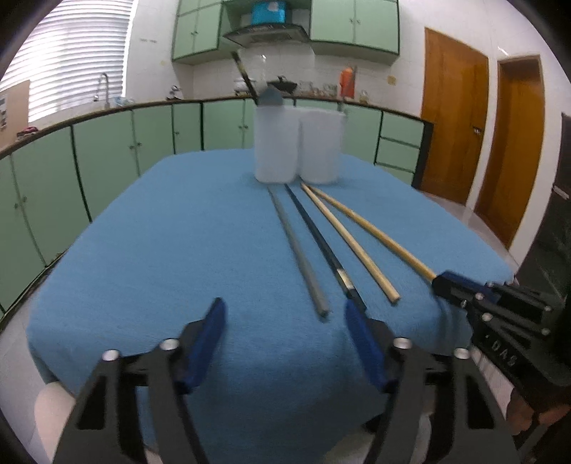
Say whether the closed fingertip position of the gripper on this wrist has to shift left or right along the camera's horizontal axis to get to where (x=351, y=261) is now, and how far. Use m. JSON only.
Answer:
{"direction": "right", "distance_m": 0.057}

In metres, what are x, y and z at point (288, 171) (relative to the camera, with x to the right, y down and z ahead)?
(0.005, -0.112, 0.333)

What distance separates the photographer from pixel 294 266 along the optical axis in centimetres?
17.4

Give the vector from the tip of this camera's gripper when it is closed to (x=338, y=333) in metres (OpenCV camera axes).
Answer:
(0.033, 0.021, -0.007)

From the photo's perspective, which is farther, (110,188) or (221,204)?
(110,188)

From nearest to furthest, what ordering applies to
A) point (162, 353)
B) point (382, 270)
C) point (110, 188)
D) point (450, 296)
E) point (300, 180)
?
point (162, 353)
point (450, 296)
point (382, 270)
point (300, 180)
point (110, 188)

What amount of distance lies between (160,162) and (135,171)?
1109mm

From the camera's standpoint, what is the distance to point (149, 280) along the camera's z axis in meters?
0.146

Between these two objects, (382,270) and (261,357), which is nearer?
(261,357)

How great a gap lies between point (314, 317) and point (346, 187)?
26.7 cm

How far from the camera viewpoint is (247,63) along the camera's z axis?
5.930 ft

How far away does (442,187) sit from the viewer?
6.544 ft

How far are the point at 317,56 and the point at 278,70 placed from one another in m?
0.440

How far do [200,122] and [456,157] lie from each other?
2.760 metres

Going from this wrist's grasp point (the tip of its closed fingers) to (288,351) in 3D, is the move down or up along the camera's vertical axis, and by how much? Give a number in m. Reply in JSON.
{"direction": "down", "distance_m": 0.026}

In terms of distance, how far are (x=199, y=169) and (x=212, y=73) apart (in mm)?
2540

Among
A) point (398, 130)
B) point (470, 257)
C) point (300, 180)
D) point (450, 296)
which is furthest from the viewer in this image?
point (398, 130)

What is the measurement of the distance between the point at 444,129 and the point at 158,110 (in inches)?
106.94

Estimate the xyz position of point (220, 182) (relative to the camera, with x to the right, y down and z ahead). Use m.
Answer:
(-0.103, -0.096, 0.327)

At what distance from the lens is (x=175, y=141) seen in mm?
1566

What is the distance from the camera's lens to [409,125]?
54.15 inches

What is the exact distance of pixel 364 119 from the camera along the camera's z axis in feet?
4.812

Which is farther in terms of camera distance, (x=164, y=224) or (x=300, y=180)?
(x=300, y=180)

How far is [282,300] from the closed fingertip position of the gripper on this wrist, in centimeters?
1.4

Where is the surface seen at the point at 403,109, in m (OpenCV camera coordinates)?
(1.201, -1.369, 1.691)

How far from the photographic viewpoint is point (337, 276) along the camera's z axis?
0.164 meters

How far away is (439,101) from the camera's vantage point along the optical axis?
4.895ft
